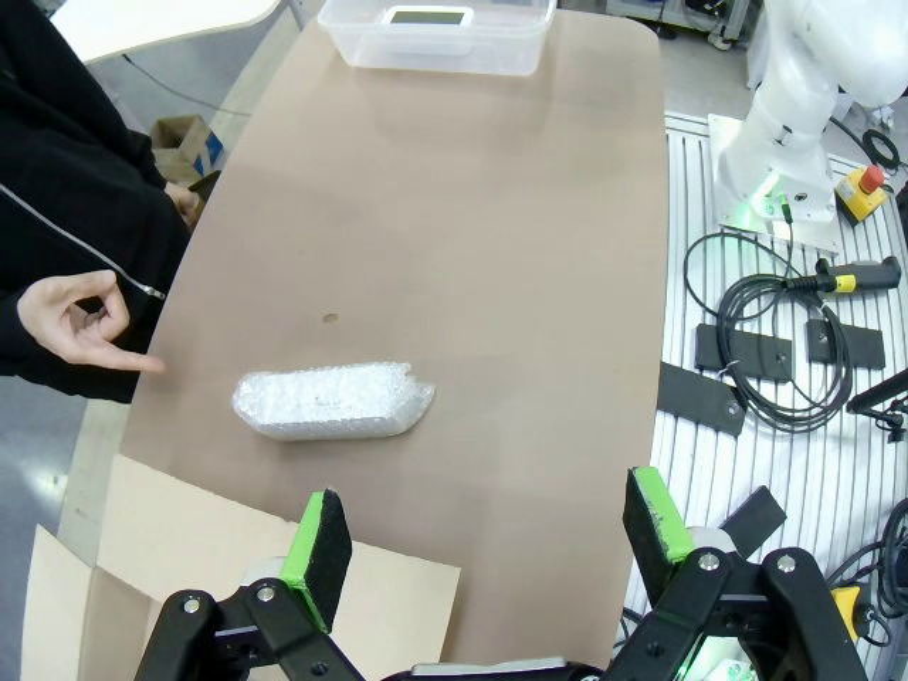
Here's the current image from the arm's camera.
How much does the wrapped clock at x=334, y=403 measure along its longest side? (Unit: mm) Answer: 192 millimetres
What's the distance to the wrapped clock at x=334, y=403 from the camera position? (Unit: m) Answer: 0.442 metres
